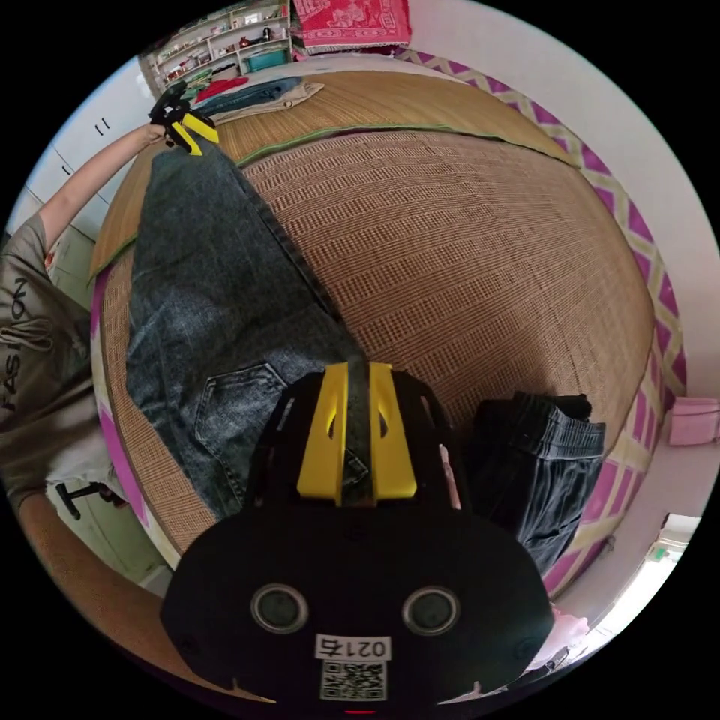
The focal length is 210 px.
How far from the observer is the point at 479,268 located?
0.275m

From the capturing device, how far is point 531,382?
0.265 metres

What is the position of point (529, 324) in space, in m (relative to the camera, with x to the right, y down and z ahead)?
(0.265, -0.069, 0.278)

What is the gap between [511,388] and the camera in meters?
0.257

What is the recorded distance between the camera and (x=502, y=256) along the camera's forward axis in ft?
0.944

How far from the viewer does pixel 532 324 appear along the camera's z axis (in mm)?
279

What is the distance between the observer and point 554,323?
29.2 cm

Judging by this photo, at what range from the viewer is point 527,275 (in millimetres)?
292

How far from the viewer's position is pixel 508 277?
11.17 inches

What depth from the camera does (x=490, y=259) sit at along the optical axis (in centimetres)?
28.3
